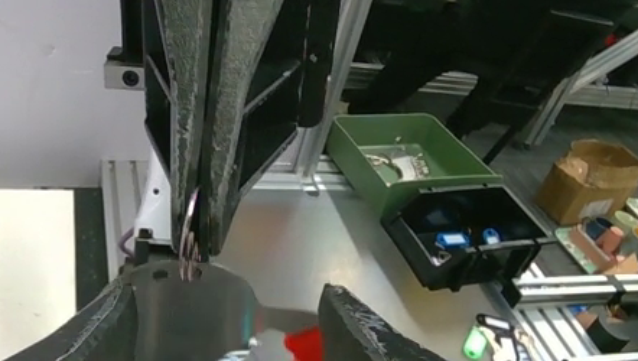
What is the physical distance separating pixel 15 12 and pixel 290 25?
614 millimetres

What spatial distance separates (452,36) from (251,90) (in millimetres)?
1936

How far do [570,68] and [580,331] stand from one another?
4.133 ft

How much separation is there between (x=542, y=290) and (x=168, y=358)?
0.758 m

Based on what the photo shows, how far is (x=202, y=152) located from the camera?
152 mm

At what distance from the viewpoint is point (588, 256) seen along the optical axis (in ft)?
8.042

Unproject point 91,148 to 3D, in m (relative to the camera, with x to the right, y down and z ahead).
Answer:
(-0.310, -0.045, 0.824)

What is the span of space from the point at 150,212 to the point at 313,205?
0.376 m

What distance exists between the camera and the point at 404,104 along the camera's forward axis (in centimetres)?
264.1

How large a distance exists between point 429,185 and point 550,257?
69.76 inches

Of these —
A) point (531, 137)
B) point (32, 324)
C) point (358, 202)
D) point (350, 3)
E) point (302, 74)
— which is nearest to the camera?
point (302, 74)

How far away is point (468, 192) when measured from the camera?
0.906 metres

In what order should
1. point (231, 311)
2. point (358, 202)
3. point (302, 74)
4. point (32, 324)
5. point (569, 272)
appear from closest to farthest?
point (231, 311), point (302, 74), point (32, 324), point (358, 202), point (569, 272)

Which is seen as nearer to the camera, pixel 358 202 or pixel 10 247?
pixel 10 247

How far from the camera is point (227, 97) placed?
155 mm

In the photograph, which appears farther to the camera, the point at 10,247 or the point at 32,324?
the point at 10,247

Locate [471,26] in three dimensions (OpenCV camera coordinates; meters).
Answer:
(0.440, -0.450, 1.952)

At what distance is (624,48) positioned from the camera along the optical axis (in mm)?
2878

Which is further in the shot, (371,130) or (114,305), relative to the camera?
(371,130)

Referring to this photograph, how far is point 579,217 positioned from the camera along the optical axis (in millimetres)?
2572

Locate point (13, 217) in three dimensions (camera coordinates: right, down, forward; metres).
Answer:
(-0.370, 0.043, 0.715)

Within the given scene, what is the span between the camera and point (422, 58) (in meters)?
2.175

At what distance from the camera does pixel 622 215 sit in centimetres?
260.7
